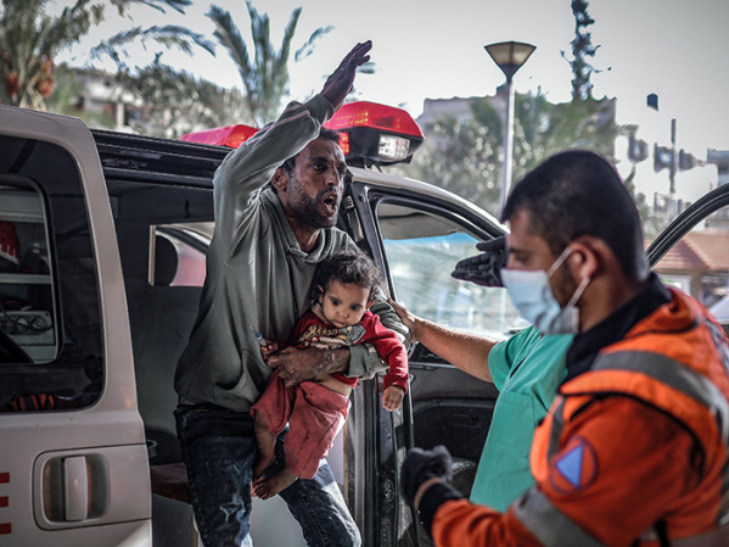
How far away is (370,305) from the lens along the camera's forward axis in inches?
104

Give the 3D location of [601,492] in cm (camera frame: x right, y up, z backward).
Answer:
(39, -36, -120)

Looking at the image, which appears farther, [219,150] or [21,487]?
[219,150]

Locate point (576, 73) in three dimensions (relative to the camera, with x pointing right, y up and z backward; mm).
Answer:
(4359, 4109, -15094)

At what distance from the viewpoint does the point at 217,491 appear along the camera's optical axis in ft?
7.41

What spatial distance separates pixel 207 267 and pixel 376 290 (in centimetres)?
62

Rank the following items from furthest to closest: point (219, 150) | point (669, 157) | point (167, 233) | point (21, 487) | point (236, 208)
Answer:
point (669, 157)
point (167, 233)
point (219, 150)
point (236, 208)
point (21, 487)

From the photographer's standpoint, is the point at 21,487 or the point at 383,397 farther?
the point at 383,397

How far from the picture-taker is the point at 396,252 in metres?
4.24

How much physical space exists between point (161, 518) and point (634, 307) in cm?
216

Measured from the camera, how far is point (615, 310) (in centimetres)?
143

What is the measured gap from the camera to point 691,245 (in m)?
15.6

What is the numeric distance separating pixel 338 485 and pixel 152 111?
48.9 feet

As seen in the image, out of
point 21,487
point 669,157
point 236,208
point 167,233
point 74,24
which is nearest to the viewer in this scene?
point 21,487

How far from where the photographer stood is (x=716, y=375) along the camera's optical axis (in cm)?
130

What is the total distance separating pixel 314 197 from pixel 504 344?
815mm

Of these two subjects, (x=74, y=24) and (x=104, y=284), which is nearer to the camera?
(x=104, y=284)

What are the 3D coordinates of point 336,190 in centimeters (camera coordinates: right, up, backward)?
(-10, 29, -258)

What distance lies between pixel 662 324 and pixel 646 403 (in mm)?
202

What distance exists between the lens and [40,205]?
6.63 feet

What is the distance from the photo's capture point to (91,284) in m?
2.03

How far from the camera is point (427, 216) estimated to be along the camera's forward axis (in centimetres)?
353

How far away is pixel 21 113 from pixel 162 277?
64.2 inches
